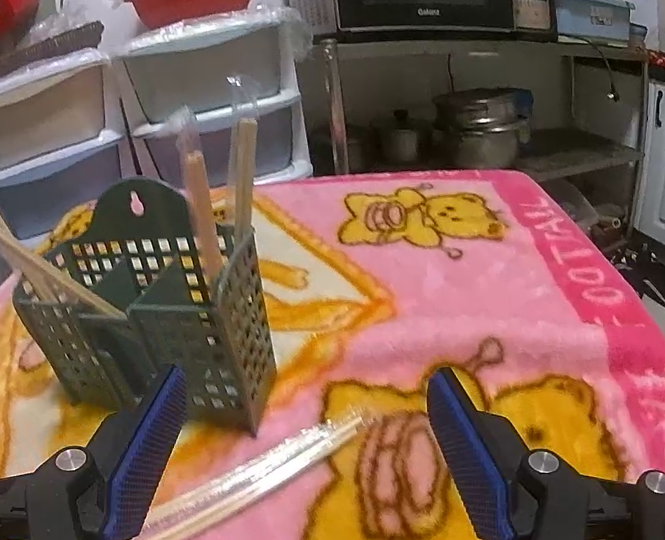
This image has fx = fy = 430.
Does the surface at <17, 133> lie farther from the camera than the surface at <317, 290>? Yes or no?
Yes
Which one is closer up, the surface at <630, 149> or the surface at <296, 94>?
surface at <296, 94>
Along the viewing direction, how far away is the surface at <412, 69> in metres?
1.215
Which is farther from the spot the photo was taken from, the surface at <154, 348> or the surface at <73, 47>?
surface at <73, 47>
How far is the surface at <630, 149> away from the surface at <154, 348> in metres?
1.615
